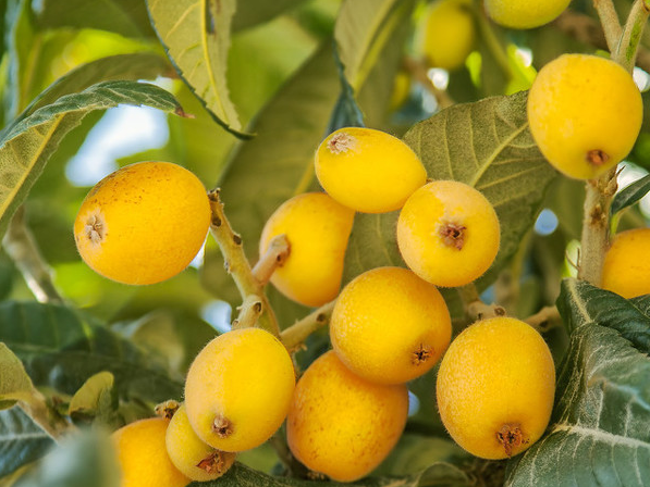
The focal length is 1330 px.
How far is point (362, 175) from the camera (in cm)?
38.0
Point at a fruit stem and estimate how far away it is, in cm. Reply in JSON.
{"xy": [237, 259], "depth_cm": 40.7}
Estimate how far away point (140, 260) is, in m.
0.39
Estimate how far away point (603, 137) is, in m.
0.35
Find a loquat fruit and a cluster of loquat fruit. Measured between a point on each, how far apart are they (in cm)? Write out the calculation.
Loquat fruit: at (495, 387), depth ≈ 36.4 cm
Cluster of loquat fruit: at (429, 250), depth ≈ 37.0 cm
Difference in the image plane ≈ 4.2 cm
Depth difference = 37.0 - 36.4 = 0.6 cm
Total distance = √(difference in the image plane² + depth difference²) = √(4.2² + 0.6²) = 4.2 cm
